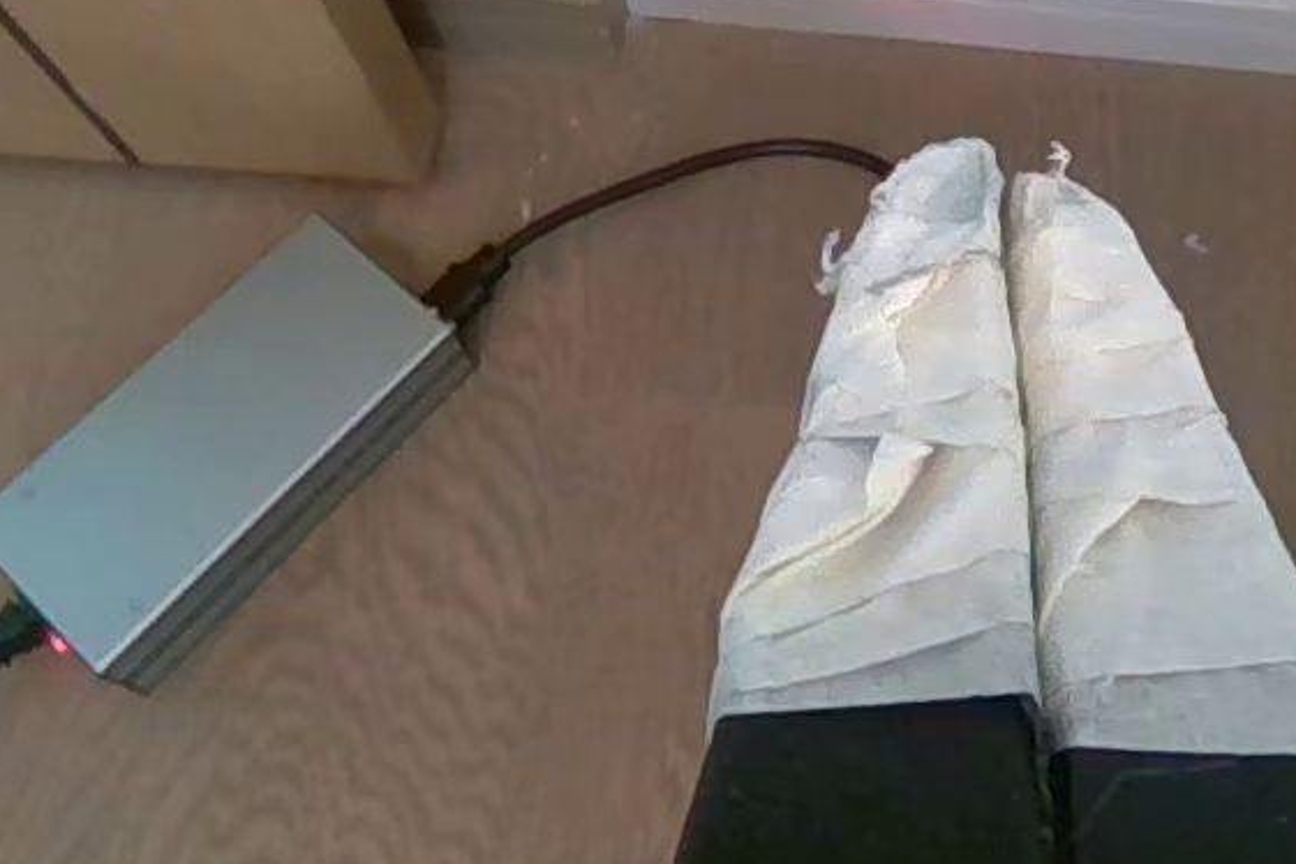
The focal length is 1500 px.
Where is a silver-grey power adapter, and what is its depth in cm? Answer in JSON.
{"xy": [181, 490], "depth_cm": 69.6}
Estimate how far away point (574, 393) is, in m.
0.775
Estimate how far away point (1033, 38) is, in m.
0.853
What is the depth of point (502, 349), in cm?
78.5
